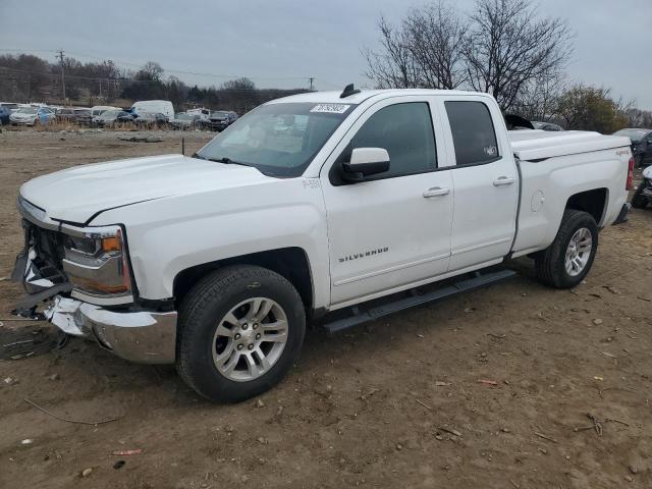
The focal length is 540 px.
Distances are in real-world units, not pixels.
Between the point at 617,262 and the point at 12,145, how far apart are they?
20.8 metres

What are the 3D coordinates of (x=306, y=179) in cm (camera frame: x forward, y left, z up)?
(346, 13, 41)

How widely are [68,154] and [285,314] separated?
16640mm

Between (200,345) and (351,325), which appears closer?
(200,345)

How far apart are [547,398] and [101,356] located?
3106 mm

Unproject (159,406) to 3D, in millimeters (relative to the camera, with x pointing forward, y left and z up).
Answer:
(3340, 1028, -1003)

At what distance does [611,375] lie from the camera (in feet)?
12.9

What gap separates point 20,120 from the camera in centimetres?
3434

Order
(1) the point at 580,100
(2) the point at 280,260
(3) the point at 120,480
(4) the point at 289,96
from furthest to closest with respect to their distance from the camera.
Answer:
(1) the point at 580,100, (4) the point at 289,96, (2) the point at 280,260, (3) the point at 120,480

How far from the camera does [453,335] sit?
14.8 ft

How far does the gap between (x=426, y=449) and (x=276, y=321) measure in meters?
1.17

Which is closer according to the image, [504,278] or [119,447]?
[119,447]

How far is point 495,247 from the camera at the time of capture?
4.66 metres

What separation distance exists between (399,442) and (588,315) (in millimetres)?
2857

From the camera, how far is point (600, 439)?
315cm

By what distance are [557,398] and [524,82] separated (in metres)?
13.9

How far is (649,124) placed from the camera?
1804 inches

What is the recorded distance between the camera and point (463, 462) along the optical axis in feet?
9.53

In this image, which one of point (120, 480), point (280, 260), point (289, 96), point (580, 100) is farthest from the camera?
point (580, 100)

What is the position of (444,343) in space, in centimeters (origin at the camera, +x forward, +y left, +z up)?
(434, -95, -80)

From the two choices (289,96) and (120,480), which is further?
(289,96)

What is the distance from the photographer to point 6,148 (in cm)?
1869

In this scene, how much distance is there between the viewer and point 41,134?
26406mm
